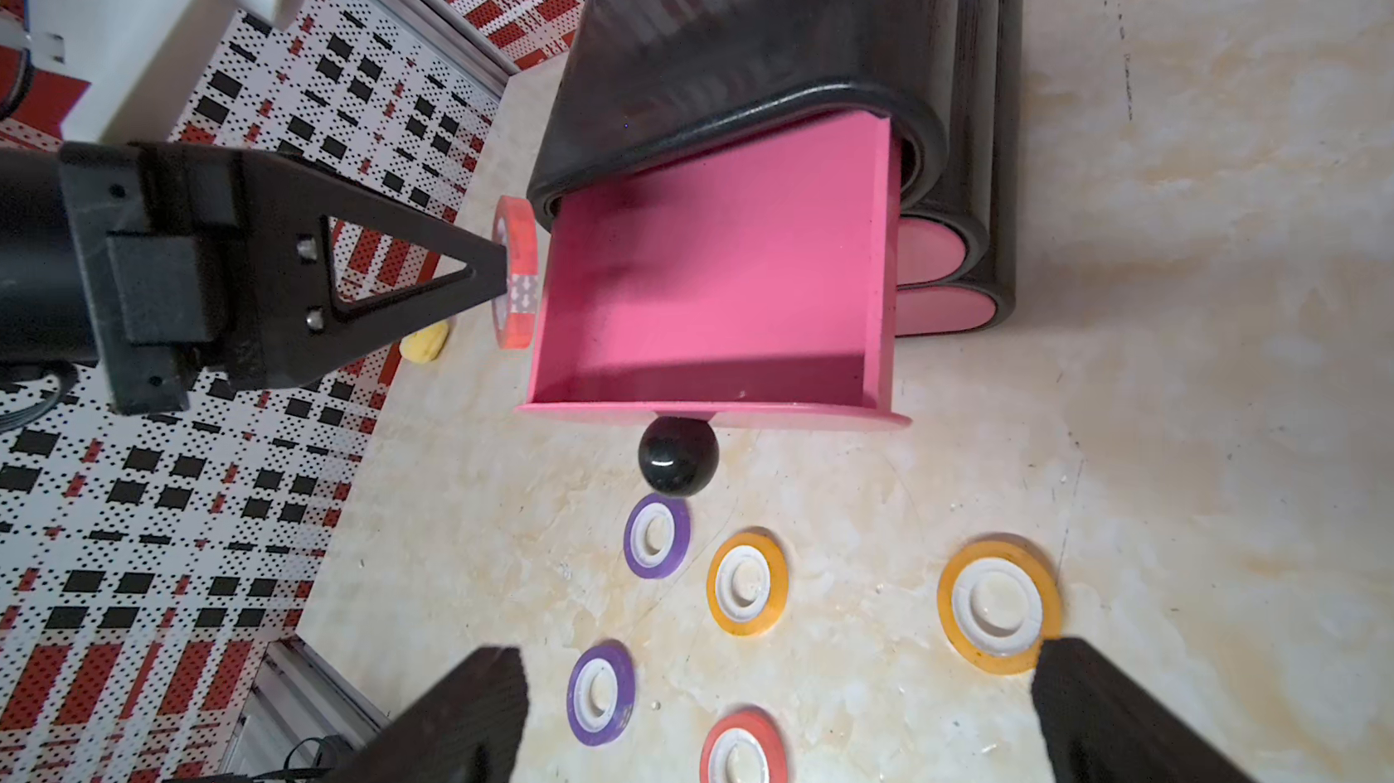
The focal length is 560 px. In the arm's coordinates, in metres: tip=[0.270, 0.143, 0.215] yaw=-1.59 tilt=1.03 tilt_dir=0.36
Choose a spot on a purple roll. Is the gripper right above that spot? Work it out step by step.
Purple roll: pixel (598, 724)
Going straight down, the gripper lands at: (1011, 677)
Gap right in the image ≈ -0.262 m
Gap up in the image ≈ -0.030 m
Image right, in the arm's axes = (cos(yaw), sin(yaw)) = (cos(-1.59), sin(-1.59)) = (-0.019, -1.000)
Image up, in the arm's axes = (-sin(yaw), cos(yaw)) = (1.000, -0.019)
Move = gap right × image right + gap up × image up = -0.262 × (-0.019, -1.000) + (-0.030) × (1.000, -0.019) = (-0.025, 0.263) m
New position = tip + move = (0.270, 0.143) + (-0.025, 0.263) = (0.245, 0.406) m
Length of the move = √((-0.025)² + 0.263²) = 0.264 m
Lined up (within 0.02 m)? 0.264 ≥ 0.02, so no
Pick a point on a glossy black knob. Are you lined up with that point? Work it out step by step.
Glossy black knob: pixel (681, 442)
Going straight down, the gripper lands at: (1011, 677)
Gap right in the image ≈ -0.078 m
Gap up in the image ≈ 0.074 m
Image right, in the arm's axes = (cos(yaw), sin(yaw)) = (cos(-1.59), sin(-1.59)) = (-0.019, -1.000)
Image up, in the arm's axes = (-sin(yaw), cos(yaw)) = (1.000, -0.019)
Move = gap right × image right + gap up × image up = -0.078 × (-0.019, -1.000) + 0.074 × (1.000, -0.019) = (0.075, 0.077) m
New position = tip + move = (0.270, 0.143) + (0.075, 0.077) = (0.345, 0.220) m
Length of the move = √(0.075² + 0.077²) = 0.107 m
Lined up (within 0.02 m)? 0.107 ≥ 0.02, so no
